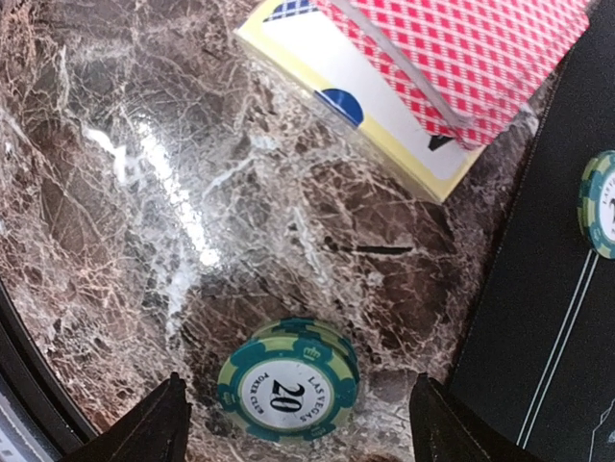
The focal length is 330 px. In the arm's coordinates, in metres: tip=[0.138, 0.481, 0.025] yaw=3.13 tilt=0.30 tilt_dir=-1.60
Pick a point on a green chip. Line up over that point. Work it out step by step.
Green chip: pixel (286, 385)
Spot straight below the gripper: (299, 398)
Error right in the picture: about -0.003 m
Error up in the picture: about 0.010 m
Picture right, in the arm's axes = (cos(yaw), sin(yaw)) = (cos(3.13), sin(3.13)) = (-1.000, 0.012)
Picture up, in the arm's axes = (-sin(yaw), cos(yaw)) = (-0.012, -1.000)
Move = error right * picture right + error up * picture up = -0.003 * (-1.000, 0.012) + 0.010 * (-0.012, -1.000) = (0.003, -0.010) m
Goal = tip + move = (0.138, 0.481) + (0.003, -0.010) = (0.141, 0.471) m
Distance to move = sqrt(0.003^2 + (-0.010)^2) = 0.010 m
Lined up already (within 0.02 m)? 0.010 < 0.02, so yes
